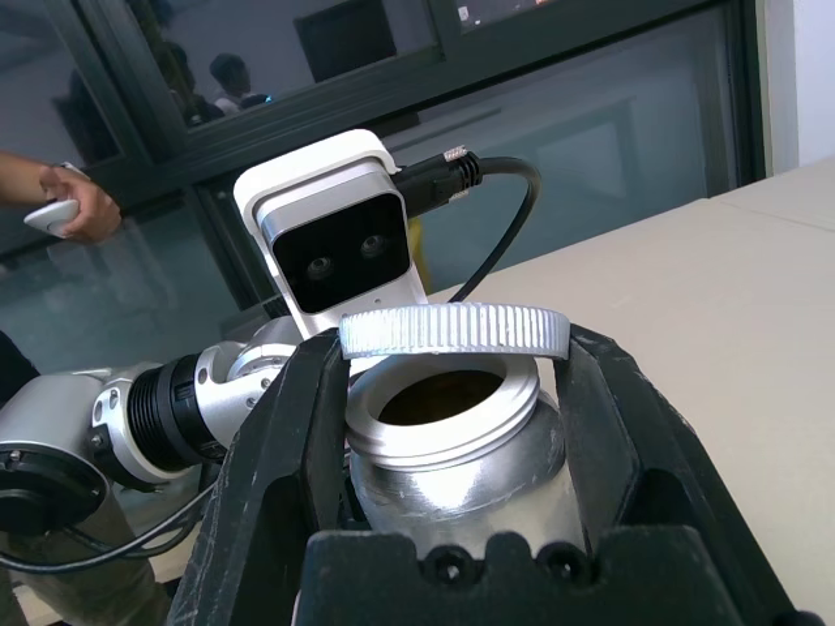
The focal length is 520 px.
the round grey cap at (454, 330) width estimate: 1.1 cm
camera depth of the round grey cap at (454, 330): 11.5 cm
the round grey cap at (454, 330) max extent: 5.4 cm
